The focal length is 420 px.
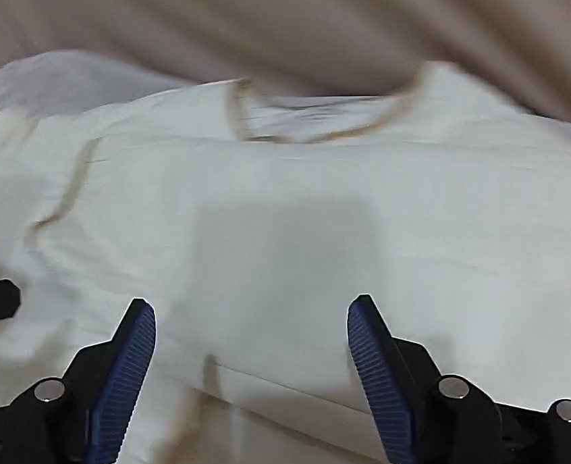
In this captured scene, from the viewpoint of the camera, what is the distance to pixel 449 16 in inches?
10.67

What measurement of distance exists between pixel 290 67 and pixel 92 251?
23.9 centimetres

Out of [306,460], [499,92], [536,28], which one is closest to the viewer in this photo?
[306,460]

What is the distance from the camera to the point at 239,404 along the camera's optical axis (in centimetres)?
17.0

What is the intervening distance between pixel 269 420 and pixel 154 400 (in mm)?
55

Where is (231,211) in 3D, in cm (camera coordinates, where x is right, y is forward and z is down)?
(-3.1, 24.0, -1.2)

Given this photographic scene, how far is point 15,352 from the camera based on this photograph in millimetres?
191

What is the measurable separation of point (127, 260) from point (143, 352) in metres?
0.131

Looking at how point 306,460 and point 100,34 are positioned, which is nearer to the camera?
point 306,460

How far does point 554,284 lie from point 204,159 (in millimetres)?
221

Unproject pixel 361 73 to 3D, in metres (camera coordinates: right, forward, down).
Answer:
(0.068, 0.341, -0.136)

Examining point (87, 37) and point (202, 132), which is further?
point (87, 37)

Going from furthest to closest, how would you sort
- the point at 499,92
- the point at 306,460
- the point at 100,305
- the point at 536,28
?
the point at 499,92 → the point at 536,28 → the point at 100,305 → the point at 306,460

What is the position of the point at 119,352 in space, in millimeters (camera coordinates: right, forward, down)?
(-39, 92, 30)

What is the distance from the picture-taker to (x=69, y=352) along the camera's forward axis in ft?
0.628

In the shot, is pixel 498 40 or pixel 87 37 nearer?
pixel 498 40

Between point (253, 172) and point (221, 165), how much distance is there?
2.4 centimetres

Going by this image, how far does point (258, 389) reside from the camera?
173 millimetres

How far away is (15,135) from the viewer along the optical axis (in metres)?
0.315

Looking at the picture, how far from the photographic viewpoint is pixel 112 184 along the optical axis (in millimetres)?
272

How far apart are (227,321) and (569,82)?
321mm

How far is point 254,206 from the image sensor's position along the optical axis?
23.9 cm

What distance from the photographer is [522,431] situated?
2.78 inches
